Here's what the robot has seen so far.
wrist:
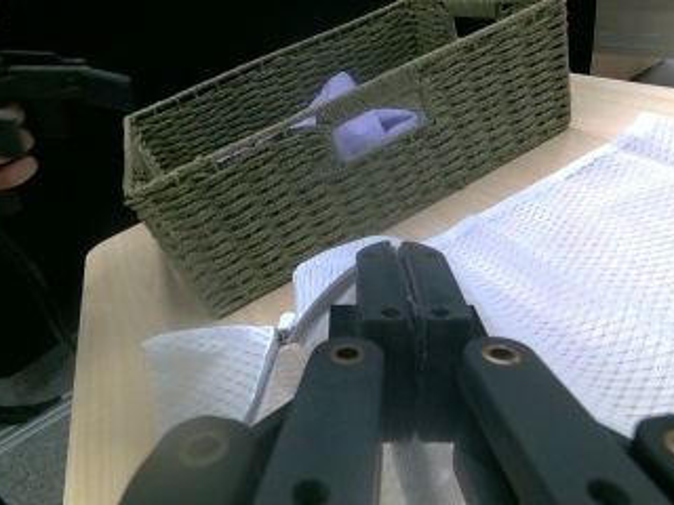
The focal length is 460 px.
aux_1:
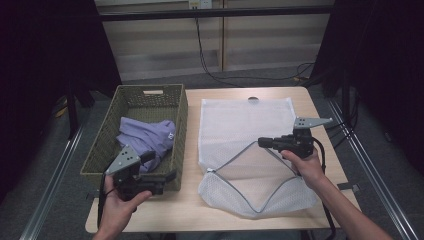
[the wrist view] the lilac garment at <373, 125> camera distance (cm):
40.3
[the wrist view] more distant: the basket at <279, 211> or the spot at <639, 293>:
basket at <279, 211>
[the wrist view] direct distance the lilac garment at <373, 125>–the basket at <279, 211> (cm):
12.1
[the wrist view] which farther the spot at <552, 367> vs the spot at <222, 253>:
spot at <222, 253>
